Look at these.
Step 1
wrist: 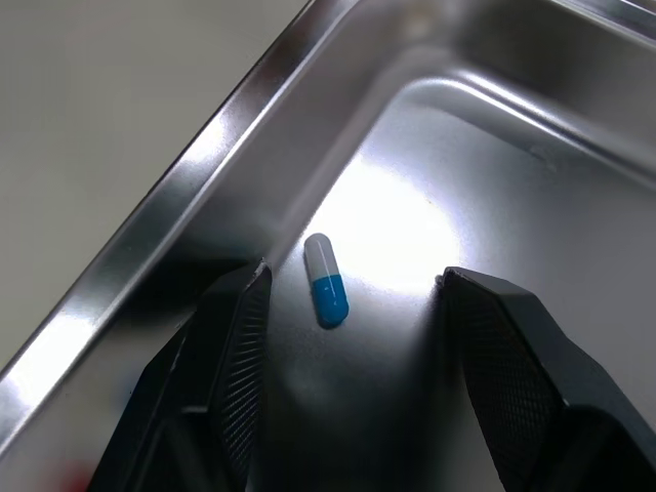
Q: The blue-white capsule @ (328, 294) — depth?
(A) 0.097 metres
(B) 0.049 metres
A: (A)
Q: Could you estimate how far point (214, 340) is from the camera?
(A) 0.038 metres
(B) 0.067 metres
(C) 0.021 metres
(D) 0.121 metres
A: (B)
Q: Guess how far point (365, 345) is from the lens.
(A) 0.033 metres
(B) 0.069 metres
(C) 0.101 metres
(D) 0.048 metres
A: (C)
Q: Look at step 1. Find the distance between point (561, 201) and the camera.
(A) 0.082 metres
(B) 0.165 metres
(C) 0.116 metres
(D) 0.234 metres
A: (C)
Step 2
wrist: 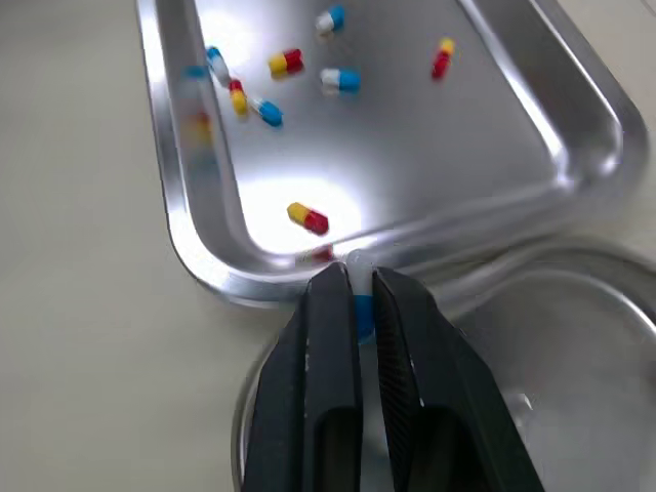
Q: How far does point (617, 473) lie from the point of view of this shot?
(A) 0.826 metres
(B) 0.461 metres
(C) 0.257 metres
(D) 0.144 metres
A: (D)
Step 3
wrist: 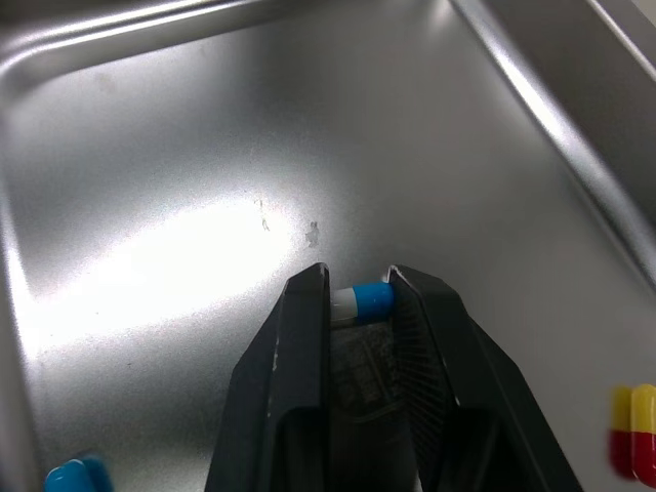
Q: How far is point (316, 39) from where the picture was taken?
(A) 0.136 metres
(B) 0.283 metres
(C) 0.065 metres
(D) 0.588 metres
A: (A)
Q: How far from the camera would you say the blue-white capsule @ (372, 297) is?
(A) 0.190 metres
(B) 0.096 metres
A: (B)
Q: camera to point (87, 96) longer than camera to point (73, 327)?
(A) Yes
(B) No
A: (A)
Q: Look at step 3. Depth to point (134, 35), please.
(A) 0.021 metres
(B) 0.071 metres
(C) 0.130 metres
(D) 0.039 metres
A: (C)
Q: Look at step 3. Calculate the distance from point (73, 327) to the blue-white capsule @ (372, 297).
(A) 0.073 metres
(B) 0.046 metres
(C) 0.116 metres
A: (A)
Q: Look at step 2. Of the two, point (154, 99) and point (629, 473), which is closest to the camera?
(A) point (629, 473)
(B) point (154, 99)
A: (A)
